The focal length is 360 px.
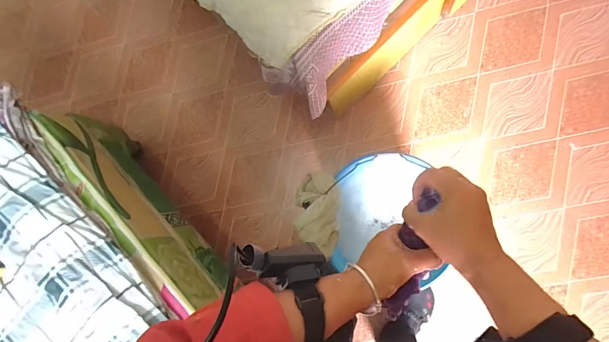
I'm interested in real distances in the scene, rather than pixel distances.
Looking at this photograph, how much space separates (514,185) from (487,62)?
0.38 metres

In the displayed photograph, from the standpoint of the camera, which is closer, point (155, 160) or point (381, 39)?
point (381, 39)

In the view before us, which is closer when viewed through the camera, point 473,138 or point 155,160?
point 473,138

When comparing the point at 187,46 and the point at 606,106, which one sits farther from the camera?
the point at 187,46

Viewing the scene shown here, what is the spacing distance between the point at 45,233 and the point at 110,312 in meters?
0.20

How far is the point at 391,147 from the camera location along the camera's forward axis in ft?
3.68

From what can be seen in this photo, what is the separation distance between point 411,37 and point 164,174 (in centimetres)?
91.6

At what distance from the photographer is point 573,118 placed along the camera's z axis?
103.4 centimetres

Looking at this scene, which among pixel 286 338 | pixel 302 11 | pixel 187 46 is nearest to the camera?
pixel 286 338

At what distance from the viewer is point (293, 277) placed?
0.35m

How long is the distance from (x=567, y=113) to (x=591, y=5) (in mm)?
320

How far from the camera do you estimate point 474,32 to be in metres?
1.09

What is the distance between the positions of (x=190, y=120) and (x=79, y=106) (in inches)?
14.48

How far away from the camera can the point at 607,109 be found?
1013mm

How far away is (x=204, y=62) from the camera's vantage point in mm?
1201

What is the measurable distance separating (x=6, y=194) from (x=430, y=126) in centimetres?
106.5

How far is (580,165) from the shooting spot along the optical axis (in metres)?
1.02

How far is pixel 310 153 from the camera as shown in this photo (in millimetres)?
1164

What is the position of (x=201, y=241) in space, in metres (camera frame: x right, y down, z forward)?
(-0.280, 0.190, 0.962)

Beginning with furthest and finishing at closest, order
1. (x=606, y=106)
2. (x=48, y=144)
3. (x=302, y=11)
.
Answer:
(x=606, y=106)
(x=48, y=144)
(x=302, y=11)

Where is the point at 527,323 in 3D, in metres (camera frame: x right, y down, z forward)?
(0.188, 0.129, 0.299)

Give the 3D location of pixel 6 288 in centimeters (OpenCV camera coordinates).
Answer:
(-56.5, 22.2, 67.3)

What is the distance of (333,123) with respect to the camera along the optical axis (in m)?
1.15
